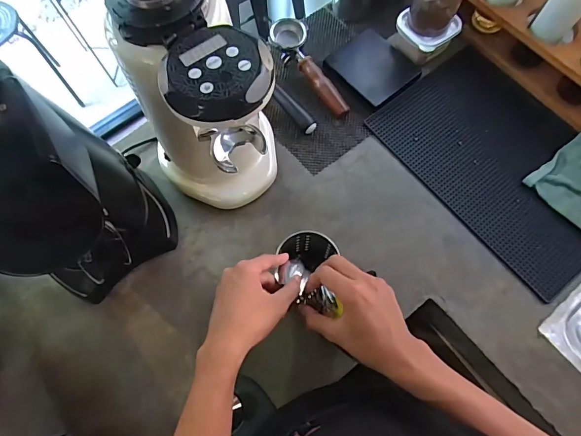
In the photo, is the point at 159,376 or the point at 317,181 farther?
the point at 317,181

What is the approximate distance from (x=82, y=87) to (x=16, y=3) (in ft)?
2.355

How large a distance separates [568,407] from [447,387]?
0.348 m

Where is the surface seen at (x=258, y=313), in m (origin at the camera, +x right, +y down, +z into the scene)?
(-0.036, 0.107, 0.427)

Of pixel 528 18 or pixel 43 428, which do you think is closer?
pixel 43 428

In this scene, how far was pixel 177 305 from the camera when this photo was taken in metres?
0.650

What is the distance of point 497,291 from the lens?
63.3cm

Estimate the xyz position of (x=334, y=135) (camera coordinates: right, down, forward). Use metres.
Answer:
(0.087, -0.161, 0.749)

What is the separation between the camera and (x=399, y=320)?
43.9cm

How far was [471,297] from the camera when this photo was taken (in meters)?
0.630

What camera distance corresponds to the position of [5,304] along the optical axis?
2.109 feet

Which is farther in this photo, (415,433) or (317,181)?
(317,181)

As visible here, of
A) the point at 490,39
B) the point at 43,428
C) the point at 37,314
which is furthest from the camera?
the point at 490,39

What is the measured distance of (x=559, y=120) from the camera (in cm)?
74.5

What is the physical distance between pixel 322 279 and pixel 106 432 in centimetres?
41.6

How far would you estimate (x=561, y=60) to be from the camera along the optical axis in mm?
700

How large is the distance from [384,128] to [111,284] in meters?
0.577

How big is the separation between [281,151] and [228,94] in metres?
0.371

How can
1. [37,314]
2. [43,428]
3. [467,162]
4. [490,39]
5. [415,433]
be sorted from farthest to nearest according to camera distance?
1. [490,39]
2. [467,162]
3. [37,314]
4. [43,428]
5. [415,433]

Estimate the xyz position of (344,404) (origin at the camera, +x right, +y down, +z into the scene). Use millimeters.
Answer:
(63, 214, 438)

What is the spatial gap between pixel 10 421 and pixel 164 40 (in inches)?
24.58

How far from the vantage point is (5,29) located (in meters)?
1.501

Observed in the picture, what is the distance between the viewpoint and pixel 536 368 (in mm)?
601
